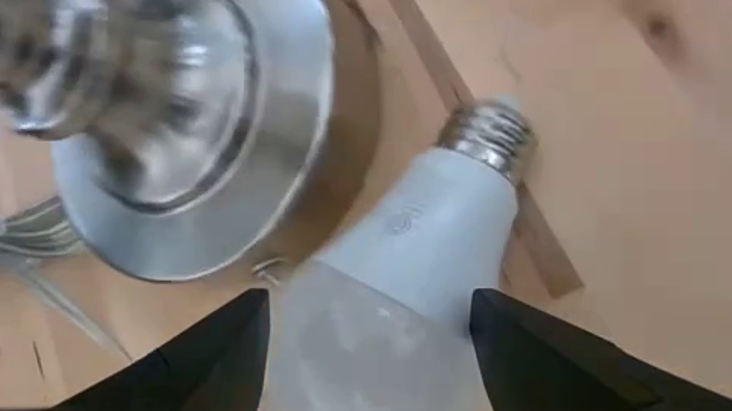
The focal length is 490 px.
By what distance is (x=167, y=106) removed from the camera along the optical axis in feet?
0.53

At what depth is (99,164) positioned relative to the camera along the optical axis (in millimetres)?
182

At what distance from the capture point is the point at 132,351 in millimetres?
219

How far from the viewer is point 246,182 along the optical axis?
6.47 inches

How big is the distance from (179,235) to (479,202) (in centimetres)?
10.6

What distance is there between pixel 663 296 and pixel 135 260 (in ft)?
0.58

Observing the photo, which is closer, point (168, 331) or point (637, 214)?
point (637, 214)

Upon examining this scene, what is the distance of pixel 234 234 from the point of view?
166mm

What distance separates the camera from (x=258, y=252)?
0.17 meters

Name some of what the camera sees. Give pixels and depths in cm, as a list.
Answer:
- lightbulb (397,288): 11.5 cm

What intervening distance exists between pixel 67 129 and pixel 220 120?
0.05m

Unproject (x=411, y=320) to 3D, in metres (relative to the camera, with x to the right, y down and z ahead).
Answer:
(0.010, 0.027, 0.113)

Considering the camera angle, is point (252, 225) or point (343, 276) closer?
point (343, 276)

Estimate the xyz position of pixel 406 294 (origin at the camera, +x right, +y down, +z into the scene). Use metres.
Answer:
(0.009, 0.021, 0.115)

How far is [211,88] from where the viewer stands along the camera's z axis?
0.16 m

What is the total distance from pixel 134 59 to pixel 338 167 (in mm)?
73

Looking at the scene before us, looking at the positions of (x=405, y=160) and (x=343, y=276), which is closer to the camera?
(x=343, y=276)

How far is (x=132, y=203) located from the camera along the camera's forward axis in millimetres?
180
